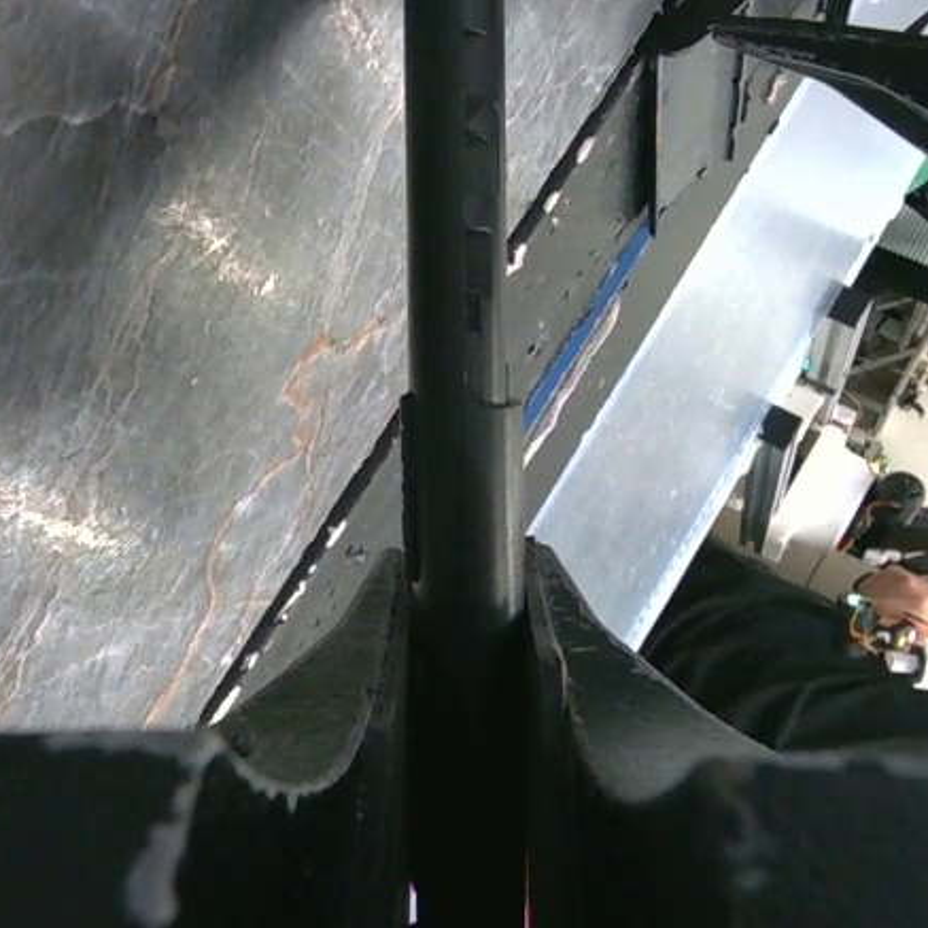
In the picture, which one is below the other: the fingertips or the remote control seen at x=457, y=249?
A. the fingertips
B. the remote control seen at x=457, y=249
A. the fingertips
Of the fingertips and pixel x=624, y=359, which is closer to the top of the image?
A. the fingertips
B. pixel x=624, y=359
B. pixel x=624, y=359
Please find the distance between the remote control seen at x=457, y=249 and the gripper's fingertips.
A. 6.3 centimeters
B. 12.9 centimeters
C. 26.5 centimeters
A. 6.3 centimeters
